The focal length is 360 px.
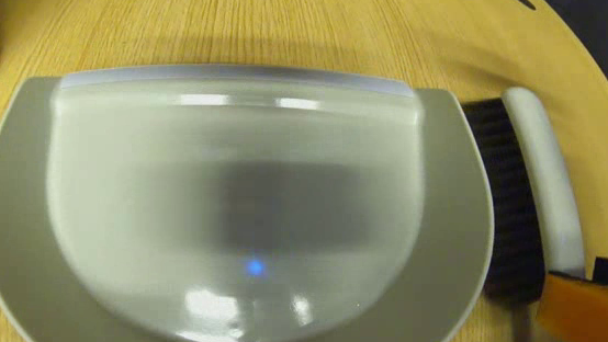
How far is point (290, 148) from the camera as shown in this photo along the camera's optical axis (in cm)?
16.1

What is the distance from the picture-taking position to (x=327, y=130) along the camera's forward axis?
0.544 feet

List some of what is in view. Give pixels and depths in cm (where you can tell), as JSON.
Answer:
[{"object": "grey dustpan", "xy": [237, 202], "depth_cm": 15.0}, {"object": "broom", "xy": [549, 168]}]

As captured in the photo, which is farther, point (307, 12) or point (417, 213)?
point (307, 12)

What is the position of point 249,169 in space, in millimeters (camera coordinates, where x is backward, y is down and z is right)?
(-155, -1, -24)

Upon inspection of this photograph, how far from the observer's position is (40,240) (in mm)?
114

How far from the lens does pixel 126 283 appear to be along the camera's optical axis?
4.96 inches

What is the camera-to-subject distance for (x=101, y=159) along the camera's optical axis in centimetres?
14.2

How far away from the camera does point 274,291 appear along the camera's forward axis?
0.456 ft

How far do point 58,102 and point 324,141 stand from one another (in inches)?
5.24

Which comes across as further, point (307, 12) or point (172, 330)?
point (307, 12)

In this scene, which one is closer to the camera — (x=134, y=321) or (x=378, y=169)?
(x=134, y=321)

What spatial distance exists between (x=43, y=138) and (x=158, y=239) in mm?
82

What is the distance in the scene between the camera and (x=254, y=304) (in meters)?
0.135

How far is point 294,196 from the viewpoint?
0.510 feet

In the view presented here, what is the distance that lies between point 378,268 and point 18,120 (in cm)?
18.2

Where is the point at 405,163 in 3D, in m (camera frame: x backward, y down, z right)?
(-0.171, -0.005, 0.051)

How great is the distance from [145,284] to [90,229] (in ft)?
0.124
